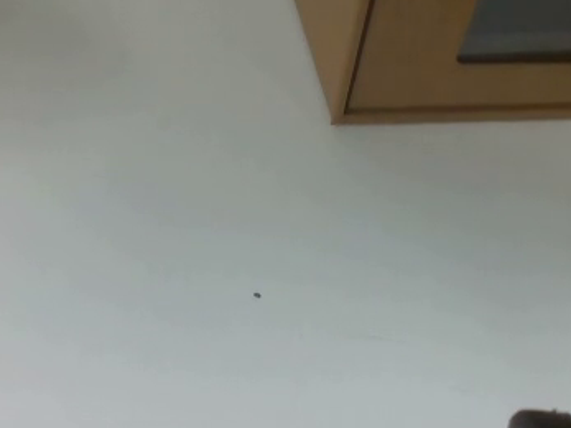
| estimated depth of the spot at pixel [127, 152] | 44 centimeters |
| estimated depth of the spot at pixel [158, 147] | 44 centimeters |
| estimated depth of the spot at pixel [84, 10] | 52 centimeters |
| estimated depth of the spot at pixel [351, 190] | 43 centimeters |
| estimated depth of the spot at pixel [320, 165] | 44 centimeters |
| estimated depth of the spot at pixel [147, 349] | 36 centimeters |
